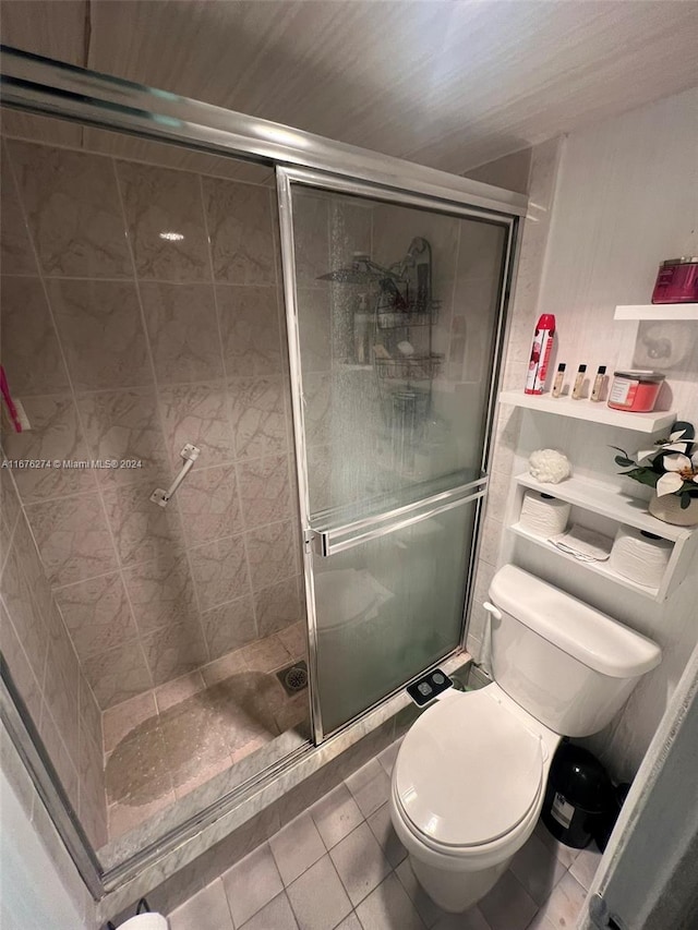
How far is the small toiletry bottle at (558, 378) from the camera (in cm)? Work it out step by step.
Opposite edges: (561, 362), (556, 398)
Actual size ≈ 10.7 cm
Apparent size = sqrt((561 - 556)^2 + (398 - 362)^2) = 36 px
Focal length ≈ 370 px
Depth = focal length * actual size / apparent size = 370 * 10.7 / 36 = 110.0 cm
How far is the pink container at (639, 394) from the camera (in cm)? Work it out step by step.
Opposite edges: (608, 391), (660, 391)
Actual size ≈ 12.7 cm
Apparent size = 660 - 608 = 52 px
Depth = focal length * actual size / apparent size = 370 * 12.7 / 52 = 90.4 cm
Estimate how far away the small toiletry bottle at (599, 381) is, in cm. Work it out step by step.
Opposite edges: (604, 365), (596, 402)
Actual size ≈ 10.3 cm
Apparent size = sqrt((604 - 596)^2 + (402 - 365)^2) = 38 px
Depth = focal length * actual size / apparent size = 370 * 10.3 / 38 = 100.3 cm
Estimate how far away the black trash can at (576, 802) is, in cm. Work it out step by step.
Opposite edges: (589, 751), (557, 841)
Actual size ≈ 30.9 cm
Apparent size = sqrt((589 - 557)^2 + (841 - 751)^2) = 96 px
Depth = focal length * actual size / apparent size = 370 * 30.9 / 96 = 119.1 cm
